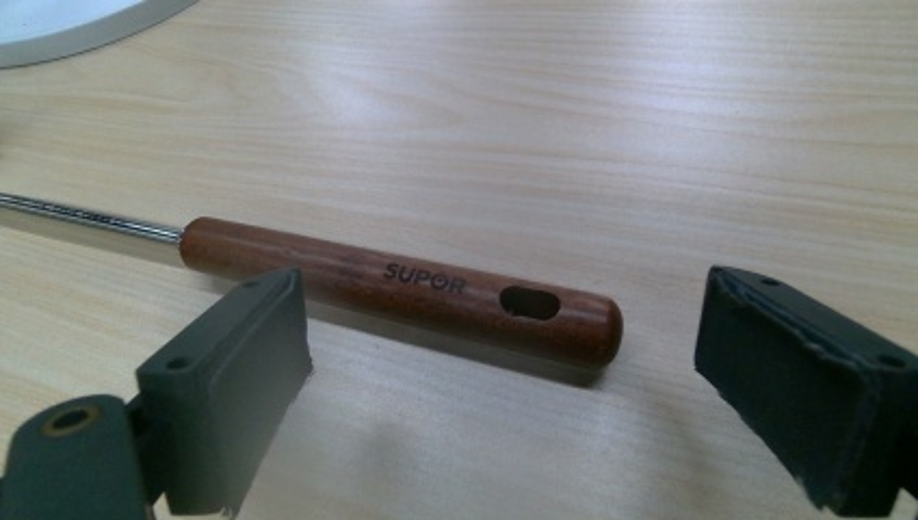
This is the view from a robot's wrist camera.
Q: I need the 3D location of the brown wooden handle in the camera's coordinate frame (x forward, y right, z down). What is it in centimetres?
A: (11.0, 2.0, 1.4)
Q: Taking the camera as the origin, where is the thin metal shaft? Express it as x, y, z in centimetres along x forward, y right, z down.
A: (16.9, -12.6, -1.4)
